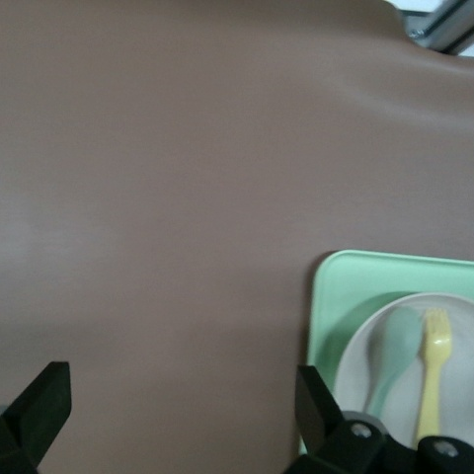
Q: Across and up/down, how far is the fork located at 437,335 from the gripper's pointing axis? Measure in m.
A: 0.236 metres to the right, 0.048 metres down
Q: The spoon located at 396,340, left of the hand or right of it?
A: right
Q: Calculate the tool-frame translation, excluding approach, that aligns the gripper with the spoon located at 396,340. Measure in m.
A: 0.195 metres to the right, 0.053 metres down
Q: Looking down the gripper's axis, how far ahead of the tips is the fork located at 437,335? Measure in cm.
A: roughly 20.5 centimetres
